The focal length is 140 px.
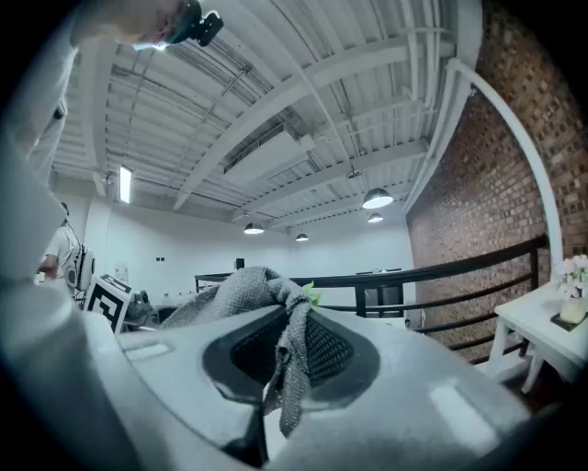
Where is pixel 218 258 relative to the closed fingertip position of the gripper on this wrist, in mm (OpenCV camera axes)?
(-2470, 610, 4065)

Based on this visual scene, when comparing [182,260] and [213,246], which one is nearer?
[182,260]

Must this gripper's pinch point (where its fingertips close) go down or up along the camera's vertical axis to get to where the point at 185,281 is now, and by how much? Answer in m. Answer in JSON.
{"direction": "down", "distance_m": 1.151}

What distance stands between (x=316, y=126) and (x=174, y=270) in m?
4.555

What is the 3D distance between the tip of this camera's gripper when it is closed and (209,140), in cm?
265.0

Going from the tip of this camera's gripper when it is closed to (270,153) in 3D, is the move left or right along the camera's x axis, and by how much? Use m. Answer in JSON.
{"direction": "left", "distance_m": 0.345}

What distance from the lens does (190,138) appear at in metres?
1.588

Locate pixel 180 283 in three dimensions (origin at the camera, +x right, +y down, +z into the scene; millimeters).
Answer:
(-3099, 1255, 3064)

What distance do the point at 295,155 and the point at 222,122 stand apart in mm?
1175

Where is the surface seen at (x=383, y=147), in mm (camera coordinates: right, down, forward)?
(1750, -1768, 2180)

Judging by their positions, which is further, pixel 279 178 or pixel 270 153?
pixel 279 178

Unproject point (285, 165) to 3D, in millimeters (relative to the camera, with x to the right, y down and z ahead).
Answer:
(-156, -1229, 2200)

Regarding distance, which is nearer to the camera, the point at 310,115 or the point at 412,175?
the point at 310,115

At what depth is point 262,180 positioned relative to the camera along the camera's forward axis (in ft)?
8.354

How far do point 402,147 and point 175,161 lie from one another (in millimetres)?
4318

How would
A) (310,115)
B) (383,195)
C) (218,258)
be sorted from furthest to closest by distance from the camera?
(218,258)
(383,195)
(310,115)

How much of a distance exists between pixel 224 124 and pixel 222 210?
3394mm

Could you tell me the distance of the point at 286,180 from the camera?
128.54 inches

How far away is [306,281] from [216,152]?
6.978 ft

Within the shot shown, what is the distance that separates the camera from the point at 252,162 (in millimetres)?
2001

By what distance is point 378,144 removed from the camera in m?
2.120

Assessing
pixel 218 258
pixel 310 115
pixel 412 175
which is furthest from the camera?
pixel 218 258

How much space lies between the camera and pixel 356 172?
2107mm

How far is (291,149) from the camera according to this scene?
1.812m

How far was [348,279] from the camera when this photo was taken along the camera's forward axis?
0.907 meters

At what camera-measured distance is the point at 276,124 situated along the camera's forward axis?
5.515 feet

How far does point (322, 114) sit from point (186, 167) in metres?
2.636
